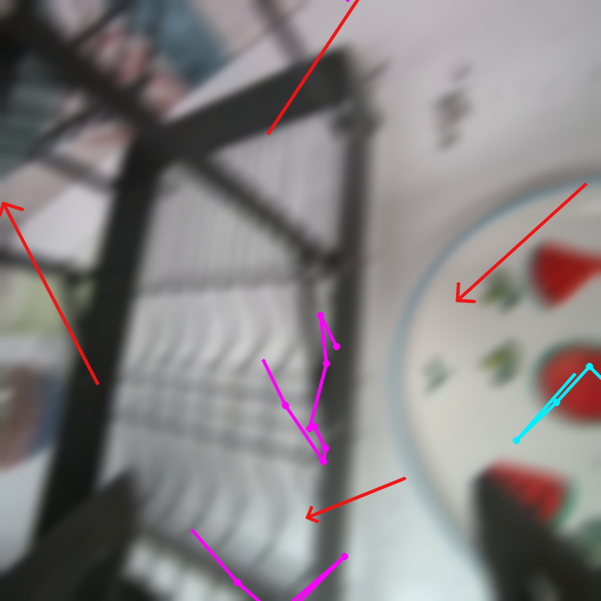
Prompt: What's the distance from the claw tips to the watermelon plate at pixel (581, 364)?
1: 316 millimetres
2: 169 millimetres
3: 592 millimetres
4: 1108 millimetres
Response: 2: 169 millimetres

